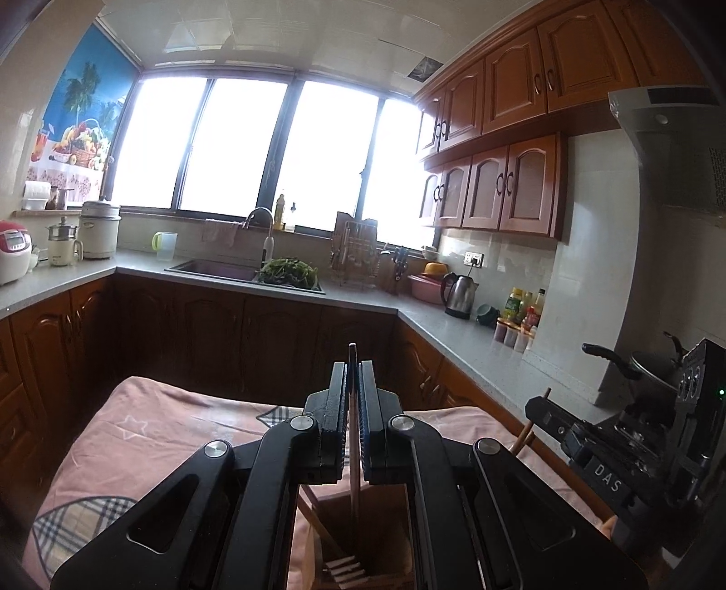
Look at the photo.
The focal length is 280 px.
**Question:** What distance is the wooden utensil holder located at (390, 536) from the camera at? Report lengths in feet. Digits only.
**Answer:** 0.5

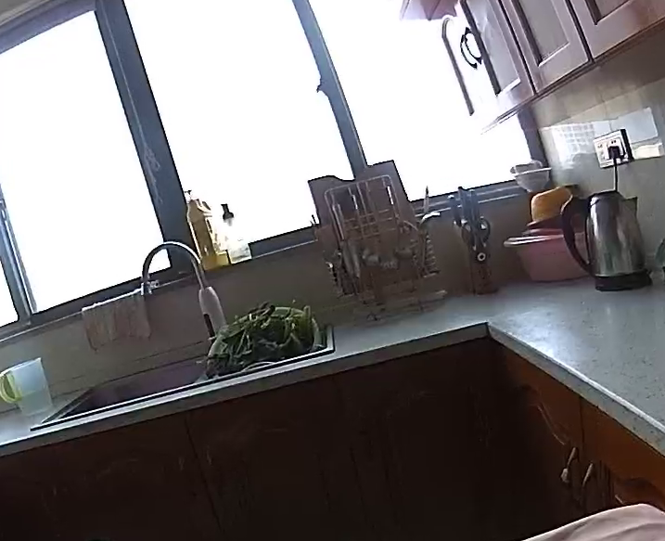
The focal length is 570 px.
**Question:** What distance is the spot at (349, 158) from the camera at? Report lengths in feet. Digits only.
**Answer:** 6.4

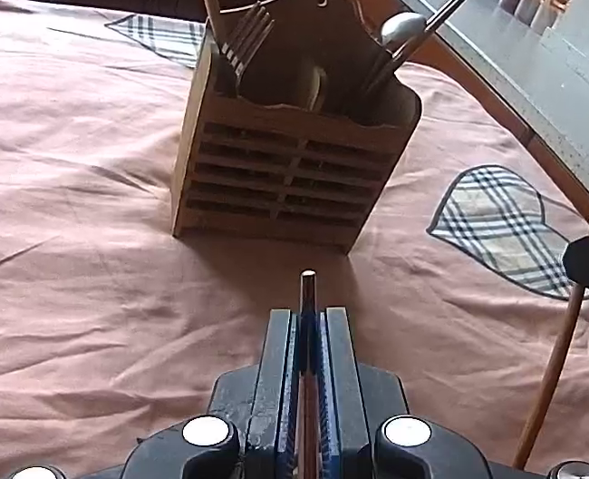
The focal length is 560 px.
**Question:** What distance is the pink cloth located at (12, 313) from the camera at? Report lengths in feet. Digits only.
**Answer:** 1.0

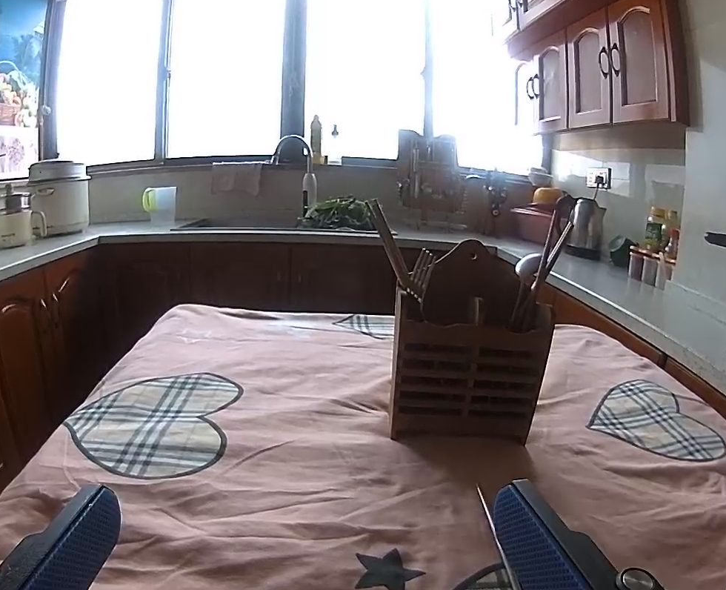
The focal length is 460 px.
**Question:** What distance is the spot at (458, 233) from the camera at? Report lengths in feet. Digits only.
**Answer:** 5.9

